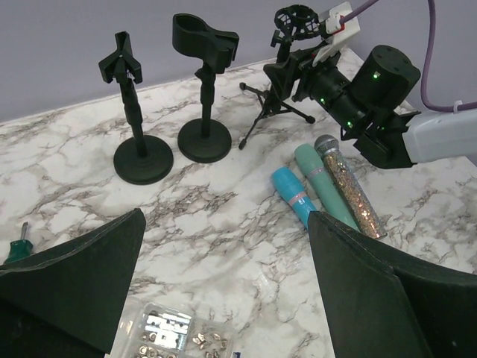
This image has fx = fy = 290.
From the tips of the fingers, how far forward along the approach axis is the teal microphone at column 310, row 163?
(a) 61.9 cm
(b) 15.3 cm
(c) 30.8 cm
(c)
lateral offset of the teal microphone at column 310, row 163 from the gripper fingers?
(a) left 14.1 cm
(b) right 14.1 cm
(b)
